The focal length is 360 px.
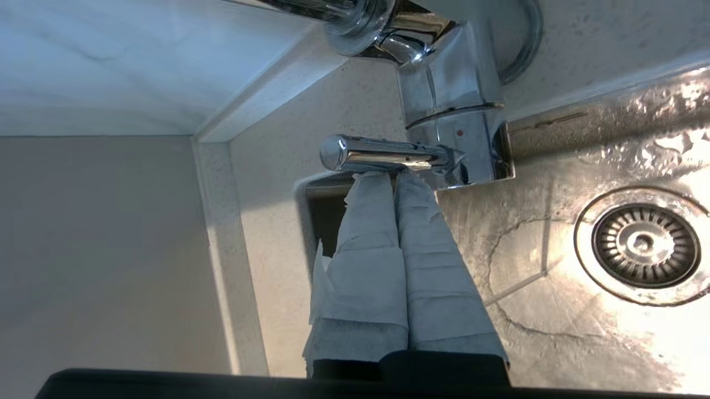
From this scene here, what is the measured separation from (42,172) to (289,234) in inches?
11.61

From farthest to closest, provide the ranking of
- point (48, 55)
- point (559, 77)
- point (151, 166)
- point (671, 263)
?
point (151, 166), point (671, 263), point (48, 55), point (559, 77)

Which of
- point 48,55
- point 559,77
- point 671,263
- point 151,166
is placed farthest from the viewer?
point 151,166

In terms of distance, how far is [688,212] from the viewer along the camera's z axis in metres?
0.323

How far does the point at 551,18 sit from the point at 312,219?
295 millimetres

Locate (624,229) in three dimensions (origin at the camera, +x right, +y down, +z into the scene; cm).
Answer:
(27.6, 2.8, 36.2)

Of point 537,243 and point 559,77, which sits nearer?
point 559,77

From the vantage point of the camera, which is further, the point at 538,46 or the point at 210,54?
the point at 210,54

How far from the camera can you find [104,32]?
0.788 ft

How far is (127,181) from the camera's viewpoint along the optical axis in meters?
0.461

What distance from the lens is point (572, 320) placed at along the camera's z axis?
408 millimetres

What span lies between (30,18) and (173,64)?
93mm

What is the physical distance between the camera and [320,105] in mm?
329

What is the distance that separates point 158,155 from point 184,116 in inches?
4.02

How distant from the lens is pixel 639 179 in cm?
34.5

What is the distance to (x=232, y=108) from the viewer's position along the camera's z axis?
0.402 meters

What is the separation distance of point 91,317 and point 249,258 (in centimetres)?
19.3

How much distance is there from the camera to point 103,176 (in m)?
0.445

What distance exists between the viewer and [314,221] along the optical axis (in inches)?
16.27

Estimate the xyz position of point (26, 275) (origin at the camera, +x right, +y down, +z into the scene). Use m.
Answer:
(-0.364, 0.082, 0.389)

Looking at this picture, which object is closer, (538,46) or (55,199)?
(538,46)

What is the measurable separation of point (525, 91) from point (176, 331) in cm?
49.9

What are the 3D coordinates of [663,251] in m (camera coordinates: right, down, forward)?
(0.298, 0.048, 0.340)
